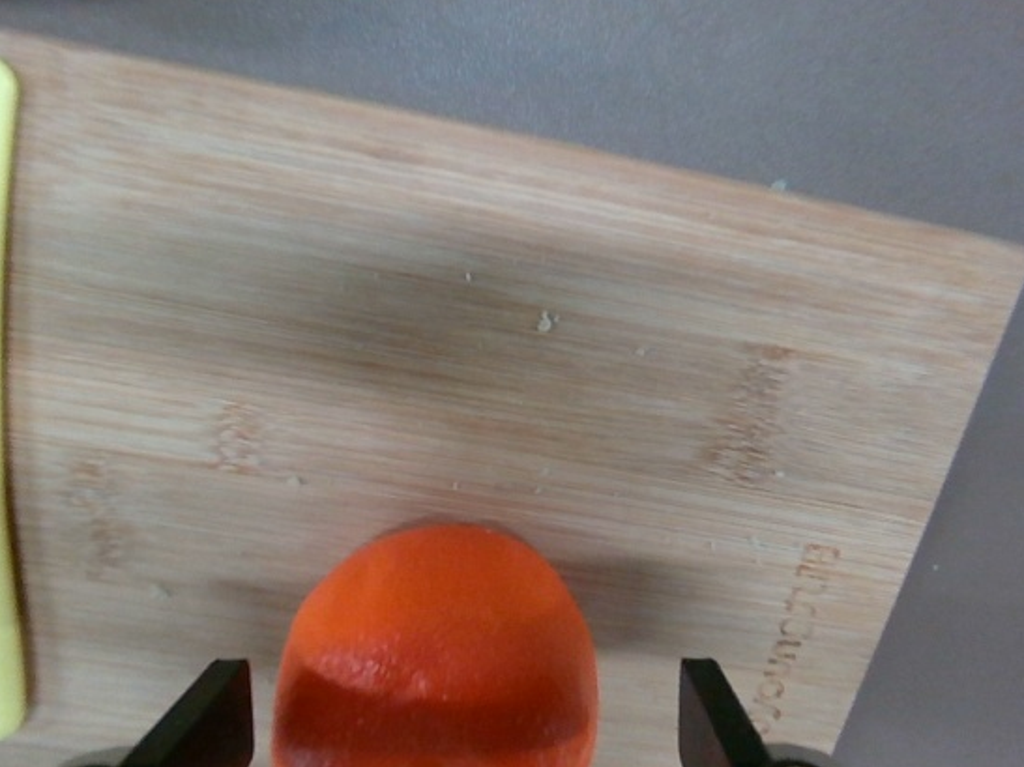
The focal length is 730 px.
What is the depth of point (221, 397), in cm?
17.2
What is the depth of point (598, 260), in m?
0.17
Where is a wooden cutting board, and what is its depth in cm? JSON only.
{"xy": [313, 322], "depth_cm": 16.8}
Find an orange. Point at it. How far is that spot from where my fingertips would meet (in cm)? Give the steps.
Where the fingertips would meet: at (467, 675), depth ≈ 16.4 cm
Orange: at (438, 693), depth ≈ 13.8 cm
Ahead = object depth - fingertip depth = 13.8 - 16.4 = -2.6 cm
Right of the fingertips ≈ -0.4 cm
Down from the fingertips ≈ -0.6 cm
Straight-line distance = √(ahead² + right² + down²) = √((-2.6)² + (-0.4)² + (-0.6)²) = 2.7 cm
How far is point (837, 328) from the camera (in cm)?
17.3
